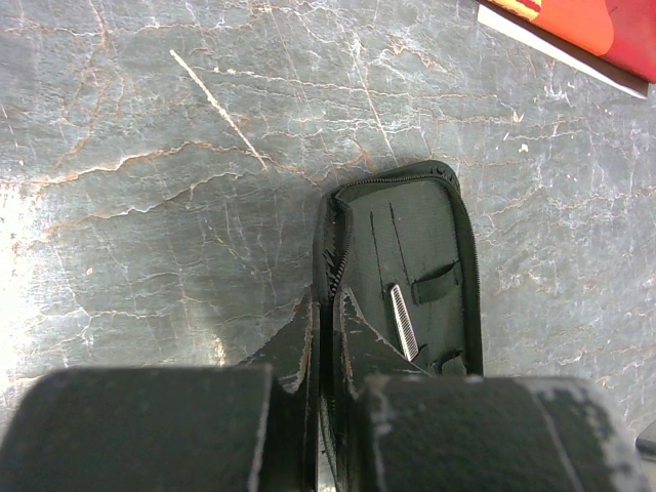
Does the point at (347, 358) appear closer to the camera than the point at (120, 140) in this picture?
a: No
b: Yes
Answer:
b: Yes
Depth of the point at (2, 174) from the viewer?
a: 6.3 inches
b: 4.1 inches
Answer:
a: 6.3 inches
camera to the point at (349, 24) distance pls
a: 8.8 inches
b: 5.8 inches
Answer:
a: 8.8 inches
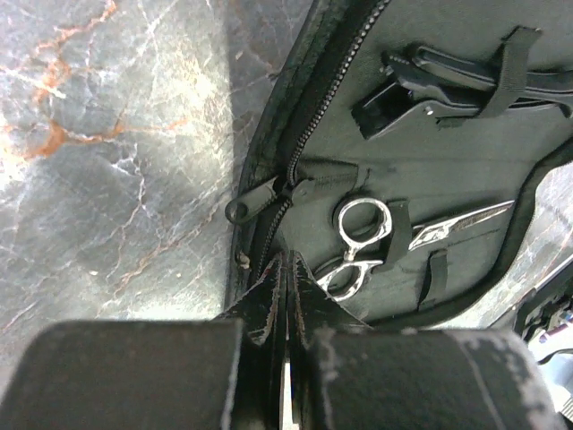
Does the point at (124, 356) appear closer to the camera than the point at (211, 51) in this picture?
a: No
b: Yes
Answer:
b: Yes
Depth of the point at (394, 310) from the viewer?
a: 4.0 inches
b: 8.7 inches
c: 12.8 inches
d: 5.9 inches
Answer:
b: 8.7 inches
camera to the point at (292, 174) distance pls
a: 9.3 inches
b: 16.5 inches
c: 5.3 inches
Answer:
c: 5.3 inches
